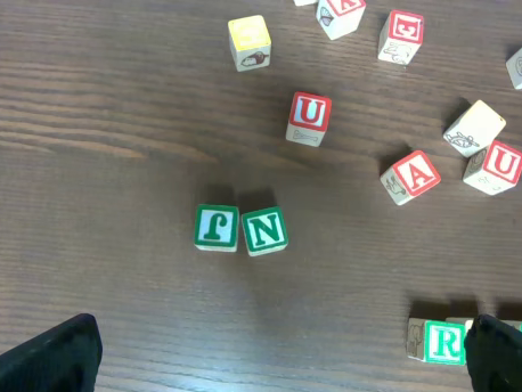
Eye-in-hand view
- horizontal and vertical gripper correction for the yellow block: left 1.0 inches / up 2.7 inches
- lateral gap from the gripper to the green-lettered cube at pixel <217, 217>: left 1.7 inches
- the red-lettered cube at pixel <409, 178> left-right relation to gripper: right
- the green-lettered cube at pixel <217, 217> camera range: 10.5 inches
- forward distance from fingertips along the approach axis to the yellow block: 10.5 inches
